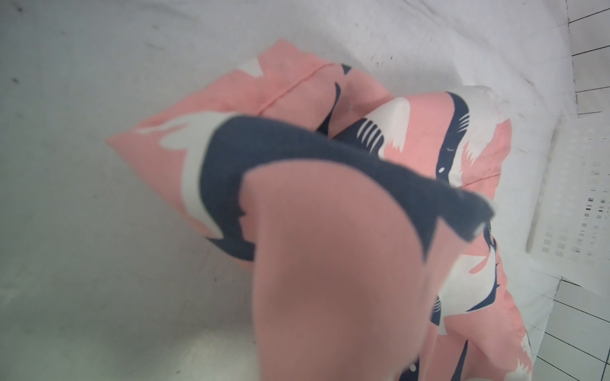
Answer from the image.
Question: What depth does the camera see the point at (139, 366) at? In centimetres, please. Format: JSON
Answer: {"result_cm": 8.0}

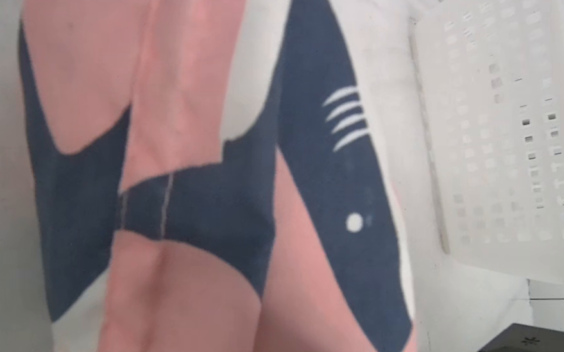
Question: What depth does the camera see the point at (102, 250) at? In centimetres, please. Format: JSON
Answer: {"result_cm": 7.4}

